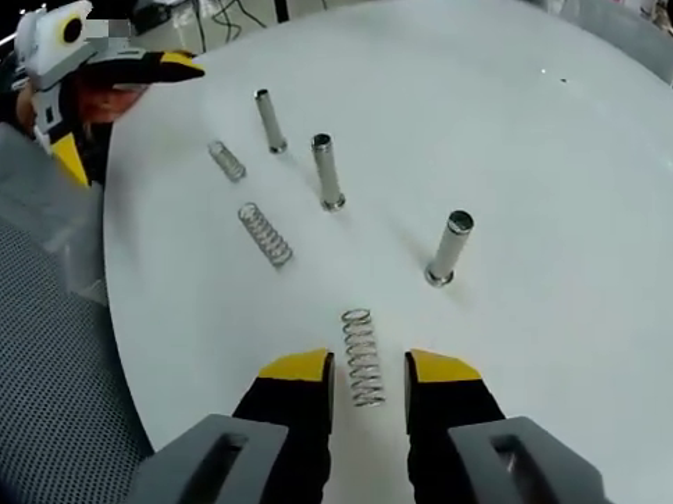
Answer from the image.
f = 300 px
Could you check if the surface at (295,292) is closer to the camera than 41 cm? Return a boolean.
true

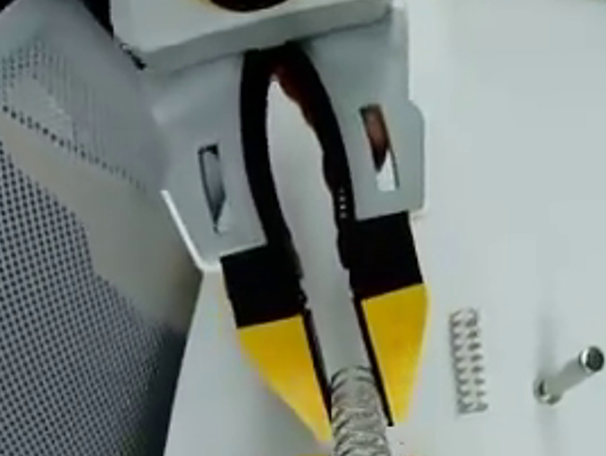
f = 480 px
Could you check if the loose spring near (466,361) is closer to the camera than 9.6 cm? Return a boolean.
false

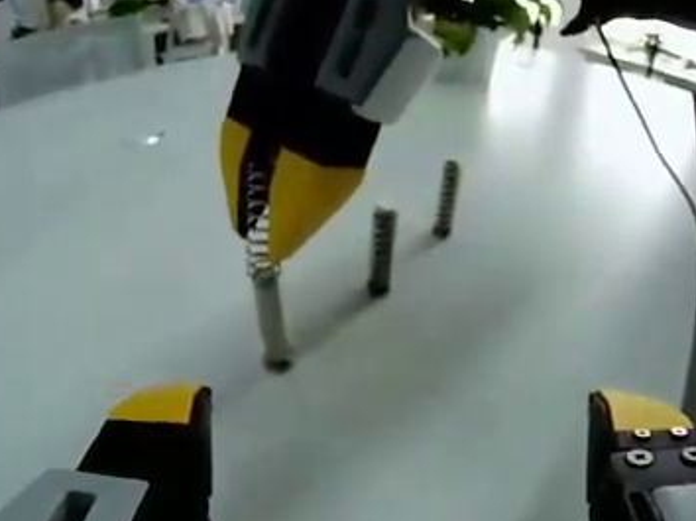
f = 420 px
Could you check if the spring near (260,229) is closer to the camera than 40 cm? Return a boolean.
true

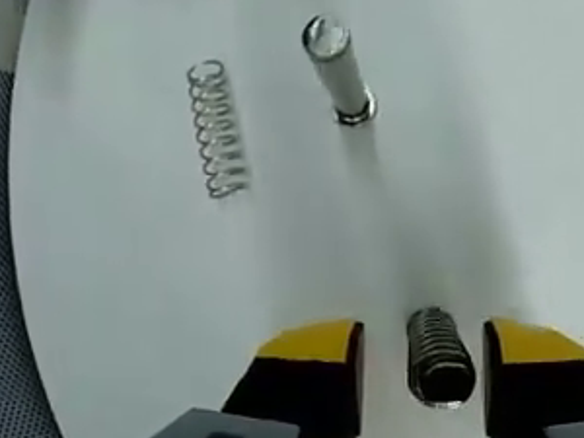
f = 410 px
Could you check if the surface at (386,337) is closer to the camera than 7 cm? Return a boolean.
false

